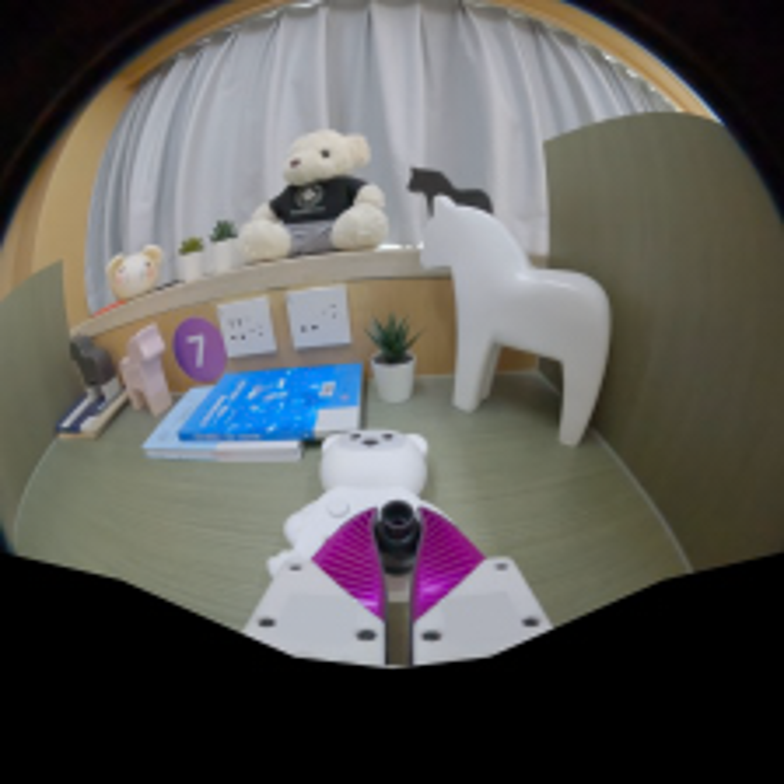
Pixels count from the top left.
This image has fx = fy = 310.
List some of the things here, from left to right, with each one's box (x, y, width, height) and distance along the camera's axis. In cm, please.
- pink horse figurine: [119, 326, 53, 90]; 36.6 cm
- blue book: [144, 388, 157, 74]; 31.7 cm
- purple round sign: [175, 318, 53, 64]; 43.0 cm
- blue book: [178, 364, 186, 77]; 36.8 cm
- potted succulent plant: [178, 238, 25, 46]; 47.6 cm
- potted succulent plant: [210, 220, 28, 53]; 44.4 cm
- white power outlet: [217, 298, 59, 59]; 42.0 cm
- small plush toy: [238, 130, 150, 132]; 41.1 cm
- white teddy bear: [266, 430, 164, 148]; 22.3 cm
- white power outlet: [287, 287, 63, 63]; 41.9 cm
- white bear figurine: [318, 430, 109, 64]; 22.7 cm
- potted succulent plant: [364, 315, 56, 87]; 40.6 cm
- black horse figurine: [410, 168, 84, 46]; 40.9 cm
- white horse statue: [420, 196, 189, 248]; 29.4 cm

